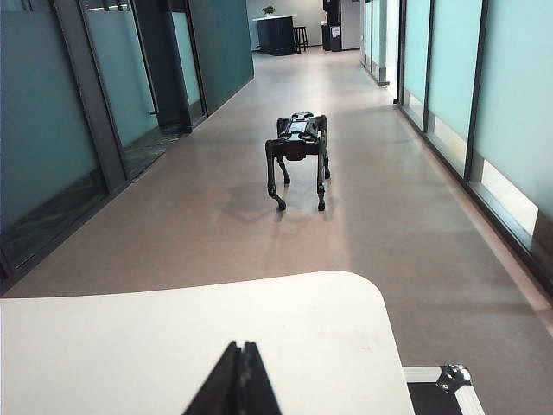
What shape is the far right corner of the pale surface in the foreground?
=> Rounded
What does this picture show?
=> A four-legged robot stands in an office corridor lined with glass panels, with a pale flat surface in the foreground.
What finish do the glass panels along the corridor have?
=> Mostly frosted
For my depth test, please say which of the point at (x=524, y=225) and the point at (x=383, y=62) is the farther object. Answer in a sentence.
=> Of the point at (x=524, y=225) and the point at (x=383, y=62), the one sitting further away is the point at (x=383, y=62).
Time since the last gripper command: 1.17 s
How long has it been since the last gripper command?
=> 1.17 s
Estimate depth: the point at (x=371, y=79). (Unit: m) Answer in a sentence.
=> Along the camera's viewing axis, the point at (x=371, y=79) is 5.76 m out.
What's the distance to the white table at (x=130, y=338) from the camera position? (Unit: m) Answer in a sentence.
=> The white table at (x=130, y=338) sits 0.36 m from the camera.
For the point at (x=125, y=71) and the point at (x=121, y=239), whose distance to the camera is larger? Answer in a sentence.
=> In terms of distance to the camera, between the point at (x=125, y=71) and the point at (x=121, y=239) the larger belongs to the point at (x=125, y=71).
